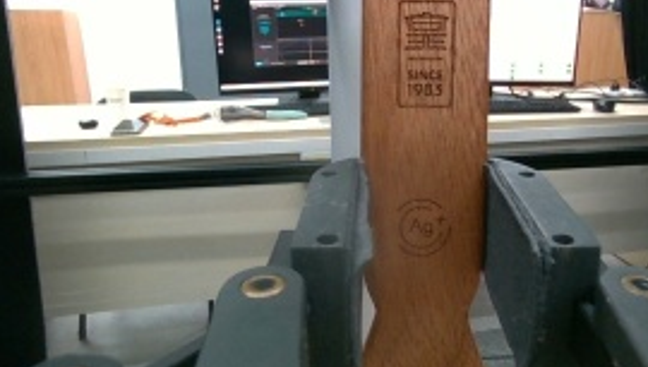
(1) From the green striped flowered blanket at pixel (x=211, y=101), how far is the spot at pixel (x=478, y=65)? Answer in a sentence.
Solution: I can't find the green striped flowered blanket in this picture.
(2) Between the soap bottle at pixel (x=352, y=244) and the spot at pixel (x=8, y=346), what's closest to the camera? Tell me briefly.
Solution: This photo doesn't show any soap bottle.
(3) Give me the range from the camera to the spatula at pixel (x=423, y=99). Answer in a sentence.
Solution: Judging by eye, the spatula at pixel (x=423, y=99) is 9.0 centimetres from the camera.
